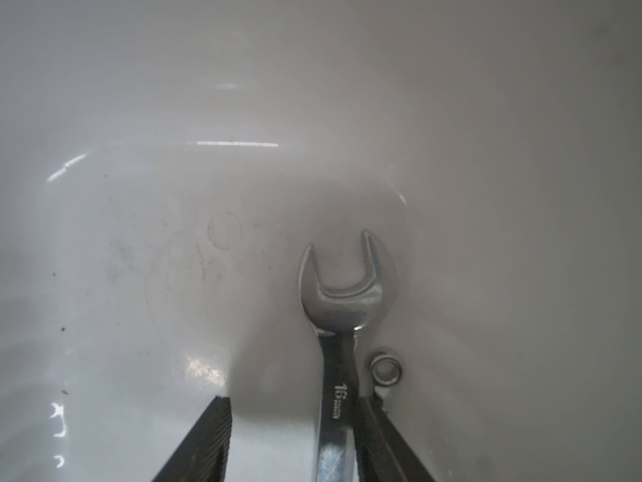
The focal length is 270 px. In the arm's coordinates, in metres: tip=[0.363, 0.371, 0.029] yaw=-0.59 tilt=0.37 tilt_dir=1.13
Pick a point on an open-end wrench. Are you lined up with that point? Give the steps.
Open-end wrench: at (338, 366)
Going straight down, the gripper lands at: (297, 391)
Offset right in the picture ~ 0.014 m
Offset up in the picture ~ 0.013 m
Picture right, in the arm's axes = (cos(yaw), sin(yaw)) = (cos(-0.59), sin(-0.59)) = (0.831, -0.556)
Picture up, in the arm's axes = (-sin(yaw), cos(yaw)) = (0.556, 0.831)
Move = offset right * picture right + offset up * picture up = 0.014 * (0.831, -0.556) + 0.013 * (0.556, 0.831) = (0.019, 0.003) m
Goal = tip + move = (0.363, 0.371) + (0.019, 0.003) = (0.382, 0.374) m
Distance to move = sqrt(0.019**2 + 0.003**2) = 0.019 m
Lined up (within 0.02 m)? 0.019 < 0.02, so yes
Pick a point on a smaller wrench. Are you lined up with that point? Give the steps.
Smaller wrench: at (386, 372)
Going straight down, the gripper lands at: (297, 391)
Offset right in the picture ~ 0.033 m
Offset up in the picture ~ 0.008 m
Picture right, in the arm's axes = (cos(yaw), sin(yaw)) = (cos(-0.59), sin(-0.59)) = (0.831, -0.556)
Picture up, in the arm's axes = (-sin(yaw), cos(yaw)) = (0.556, 0.831)
Move = offset right * picture right + offset up * picture up = 0.033 * (0.831, -0.556) + 0.008 * (0.556, 0.831) = (0.032, -0.012) m
Goal = tip + move = (0.363, 0.371) + (0.032, -0.012) = (0.395, 0.359) m
Distance to move = sqrt(0.032**2 + (-0.012)**2) = 0.034 m
Lined up (within 0.02 m)? 0.034 >= 0.02, so no
